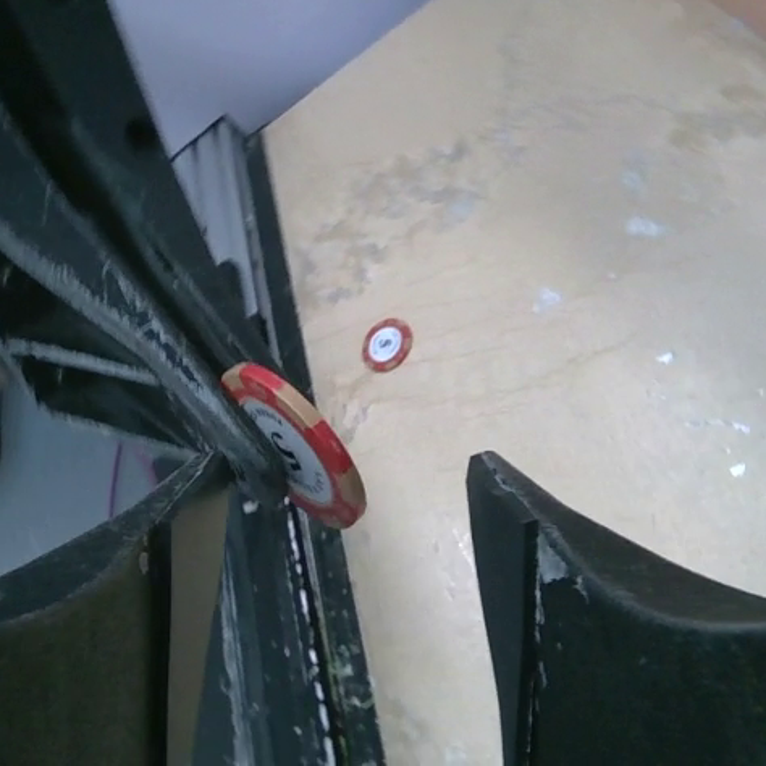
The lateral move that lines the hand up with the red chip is one centimetre to the left.
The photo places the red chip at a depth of fourteen centimetres.
